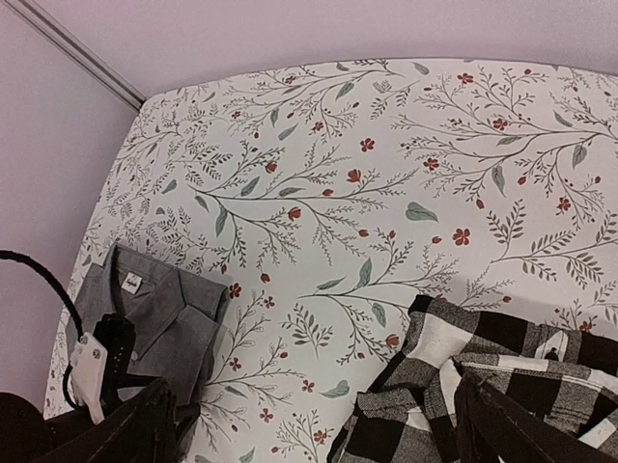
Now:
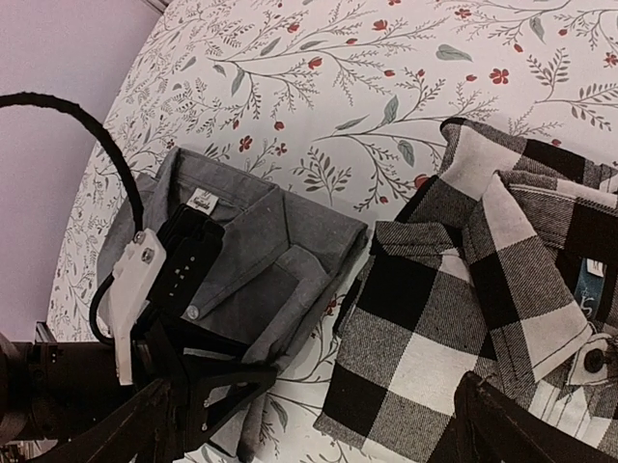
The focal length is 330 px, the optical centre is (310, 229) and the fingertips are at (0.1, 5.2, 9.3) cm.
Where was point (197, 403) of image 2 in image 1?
out of view
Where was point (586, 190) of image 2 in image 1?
[523, 360]
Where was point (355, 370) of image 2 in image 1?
out of view
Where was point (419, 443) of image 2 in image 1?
out of view
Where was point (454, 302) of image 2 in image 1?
[417, 446]
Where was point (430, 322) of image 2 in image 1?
[400, 460]
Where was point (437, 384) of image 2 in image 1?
out of view
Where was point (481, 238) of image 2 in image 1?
[437, 403]
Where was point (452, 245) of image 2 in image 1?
[416, 404]
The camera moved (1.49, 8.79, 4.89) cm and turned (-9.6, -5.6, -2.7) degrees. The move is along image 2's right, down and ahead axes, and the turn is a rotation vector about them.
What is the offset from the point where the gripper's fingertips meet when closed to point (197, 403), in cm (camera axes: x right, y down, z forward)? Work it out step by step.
Same point in image 1: out of view, so can't triangulate
Depth ≈ 15.2 cm
Right of the camera ≈ -6.0 cm
Down from the camera ≈ 9.3 cm
From the fingertips = (right, down, depth) − fingertips = (-6.0, 9.3, 15.2) − (0.1, 5.2, 9.3) = (-6.1, 4.1, 5.9) cm
Would the fingertips close on that exact spot? no
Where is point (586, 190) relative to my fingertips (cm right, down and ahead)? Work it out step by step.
Same point in image 1: (523, 360)
Lens distortion: too large to triangulate
Depth ≈ 13.0 cm
Right of the camera ≈ 14.5 cm
Down from the camera ≈ -2.1 cm
From the fingertips = (right, down, depth) − fingertips = (14.5, -2.1, 13.0) − (0.1, 5.2, 9.3) = (14.4, -7.3, 3.7) cm
Would the fingertips close on that exact spot? no
